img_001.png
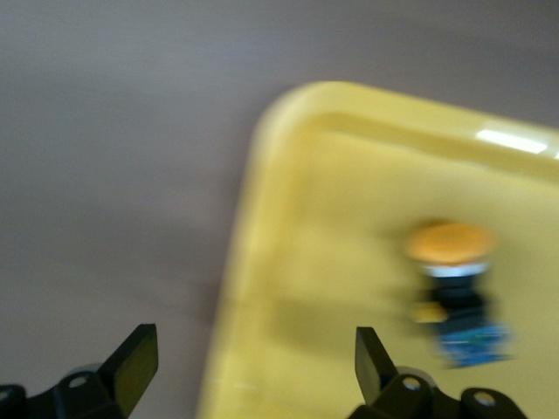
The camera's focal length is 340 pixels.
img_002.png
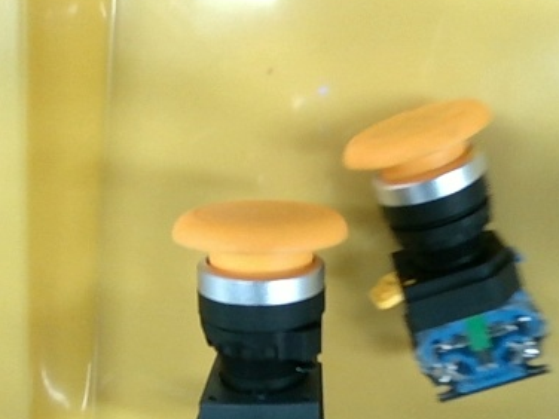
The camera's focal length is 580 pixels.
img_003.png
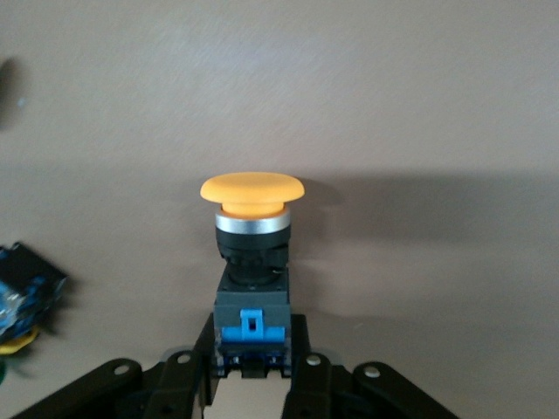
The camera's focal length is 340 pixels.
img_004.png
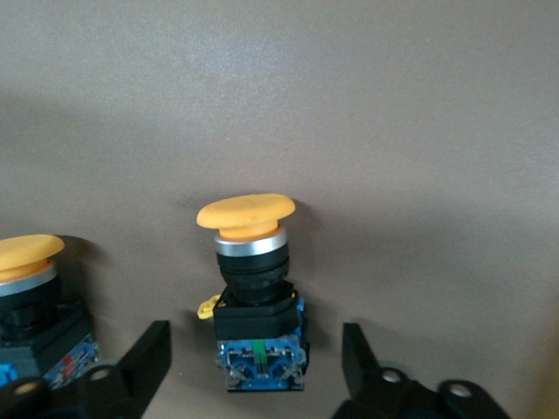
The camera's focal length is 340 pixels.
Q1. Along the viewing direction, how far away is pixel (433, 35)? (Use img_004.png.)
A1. 13.6 cm.

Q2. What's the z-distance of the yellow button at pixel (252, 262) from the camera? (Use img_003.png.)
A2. 13.0 cm.

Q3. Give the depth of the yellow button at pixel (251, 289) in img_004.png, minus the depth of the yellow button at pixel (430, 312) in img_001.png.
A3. -7.1 cm.

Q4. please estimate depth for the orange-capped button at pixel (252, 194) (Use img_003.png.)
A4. 12.4 cm.

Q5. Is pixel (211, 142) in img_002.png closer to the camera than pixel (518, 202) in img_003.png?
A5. No.

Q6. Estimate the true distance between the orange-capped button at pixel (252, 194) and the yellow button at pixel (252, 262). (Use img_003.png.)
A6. 2.7 cm.

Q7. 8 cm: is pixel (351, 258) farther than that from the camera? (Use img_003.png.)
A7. Yes.

